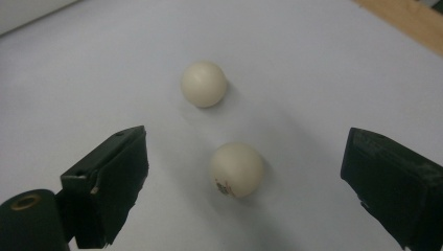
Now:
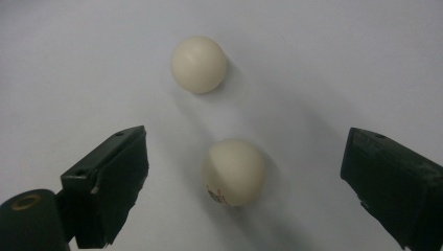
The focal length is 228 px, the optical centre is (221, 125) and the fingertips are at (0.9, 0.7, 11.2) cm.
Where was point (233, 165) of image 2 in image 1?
[237, 162]
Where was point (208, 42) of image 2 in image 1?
[212, 66]
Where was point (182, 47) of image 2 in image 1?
[191, 69]
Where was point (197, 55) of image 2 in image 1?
[203, 76]
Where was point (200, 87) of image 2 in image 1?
[204, 101]
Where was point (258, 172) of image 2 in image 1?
[258, 167]
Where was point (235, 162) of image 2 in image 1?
[239, 159]
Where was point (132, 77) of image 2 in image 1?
[143, 95]
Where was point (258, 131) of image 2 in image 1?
[255, 138]
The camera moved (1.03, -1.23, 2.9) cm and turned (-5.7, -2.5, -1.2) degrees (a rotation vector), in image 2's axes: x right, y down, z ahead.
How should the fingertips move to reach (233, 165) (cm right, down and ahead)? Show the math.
In image 1: (237, 162)
Lens distortion: small
With the camera's turn undone = (237, 162) rotated by (5.7, 2.5, 1.2) degrees = (246, 140)
Shift in y = 140 - 165 = -25 px
Pixels from centre = 140 - 125 = 15 px
Depth = (focal length * move down - pixels from centre * move ahead) / shift = (228 * (-1.23) - 15 * 2.9) / (-25) = (-280.44 - 43.5) / (-25) = -323.94 / (-25) = 13.0 cm
Right of the camera = (x - centre x) * depth / focal length = (233 - 221) * 13.0 / 228 = 0.7 cm
Down from the camera = (y - centre y) * depth / focal length = (165 - 125) * 13.0 / 228 = 2.3 cm
From the fingertips = (right, down, depth) - fingertips = (0.7, 2.3, 13.0) - (0.9, 0.7, 11.2) = (-0.2, 1.6, 1.8) cm
Between the fingers? no
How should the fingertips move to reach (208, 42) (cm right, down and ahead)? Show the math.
In image 1: (212, 66)
Lens distortion: small
With the camera's turn undone = (212, 66) rotated by (5.7, 2.5, 1.2) degrees = (223, 41)
Shift in x = 223 - 208 = 15 px
Pixels from centre = 223 - 221 = 2 px
Depth = (focal length * move right - pixels from centre * move ahead) / shift = (228 * 1.03 - 2 * 2.9) / 15 = (234.84 - 5.8) / 15 = 229.04 / 15 = 15.3 cm
Right of the camera = (x - centre x) * depth / focal length = (208 - 221) * 15.3 / 228 = -0.9 cm
Down from the camera = (y - centre y) * depth / focal length = (42 - 125) * 15.3 / 228 = -5.6 cm
From the fingertips = (right, down, depth) - fingertips = (-0.9, -5.6, 15.3) - (0.9, 0.7, 11.2) = (-1.8, -6.3, 4.1) cm
Between the fingers? no
